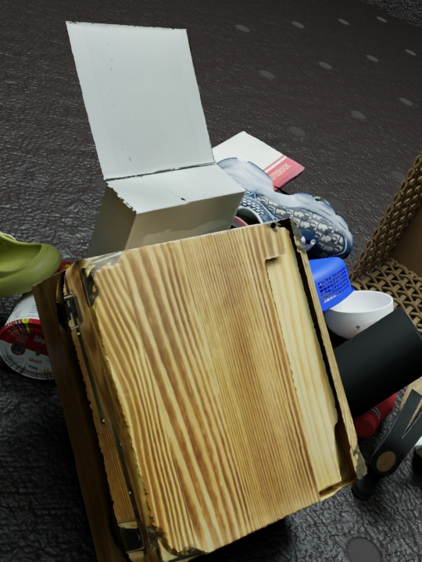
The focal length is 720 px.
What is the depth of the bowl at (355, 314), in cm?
107.5
